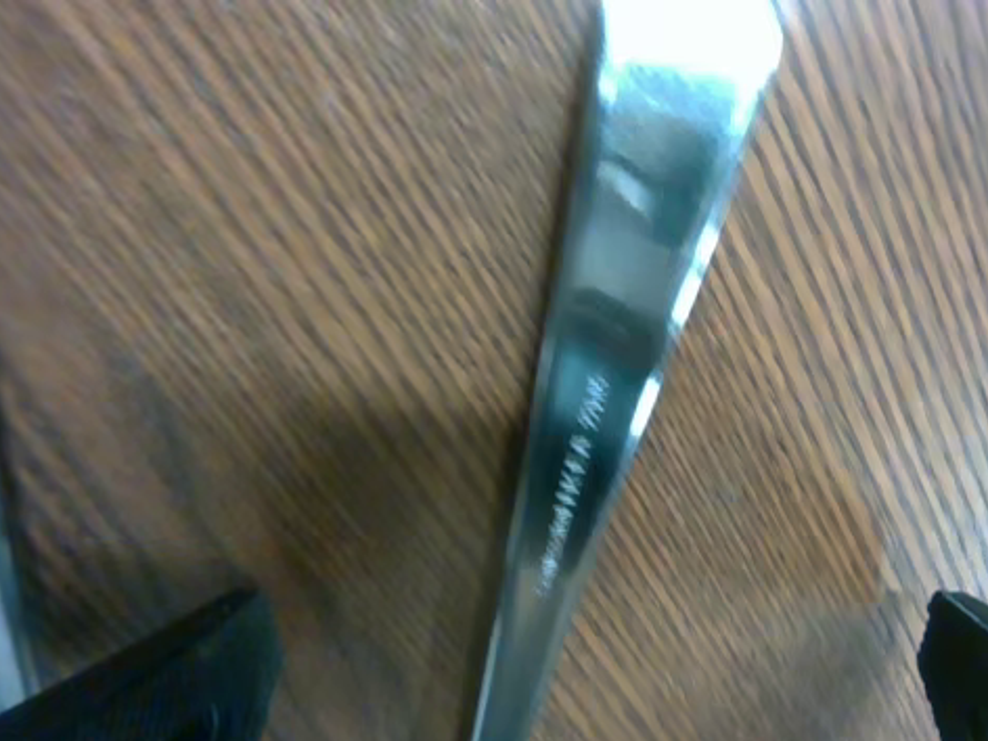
1. I need to know whether the slim metal utensil @ 687,59 is less than 3.4 centimeters from the hand's fingertips. True or false?
false
